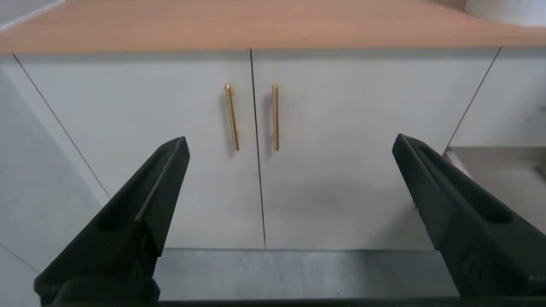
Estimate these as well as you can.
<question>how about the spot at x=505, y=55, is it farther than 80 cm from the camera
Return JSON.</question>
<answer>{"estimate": false}</answer>
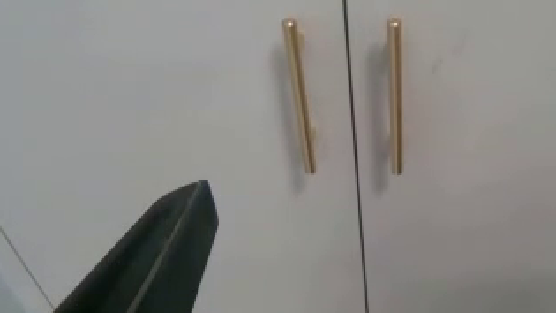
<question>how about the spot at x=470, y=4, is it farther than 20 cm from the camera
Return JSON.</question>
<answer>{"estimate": true}</answer>
